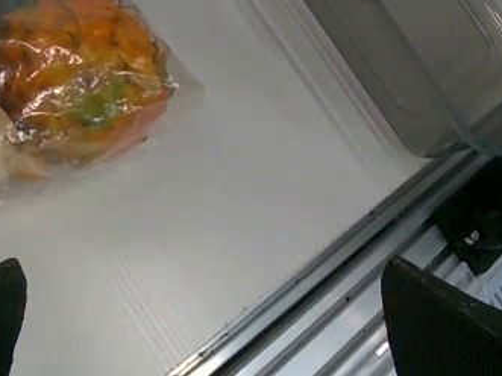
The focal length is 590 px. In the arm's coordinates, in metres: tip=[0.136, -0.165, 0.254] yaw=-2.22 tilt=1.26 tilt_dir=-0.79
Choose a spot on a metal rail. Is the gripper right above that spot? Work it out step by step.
Metal rail: pixel (294, 347)
Where the gripper would land: (46, 354)
Offset right in the image ~ 0.177 m
Offset up in the image ~ 0.010 m
Image right, in the arm's axes = (cos(yaw), sin(yaw)) = (cos(-2.22), sin(-2.22)) = (-0.605, -0.797)
Image up, in the arm's axes = (-sin(yaw), cos(yaw)) = (0.797, -0.605)
Move = offset right * image right + offset up * image up = 0.177 * (-0.605, -0.797) + 0.010 * (0.797, -0.605) = (-0.099, -0.147) m
Target = tip + move = (0.136, -0.165) + (-0.099, -0.147) = (0.037, -0.312) m
Distance to move = sqrt((-0.099)**2 + (-0.147)**2) = 0.177 m
Lined up (within 0.02 m)? 0.177 >= 0.02, so no
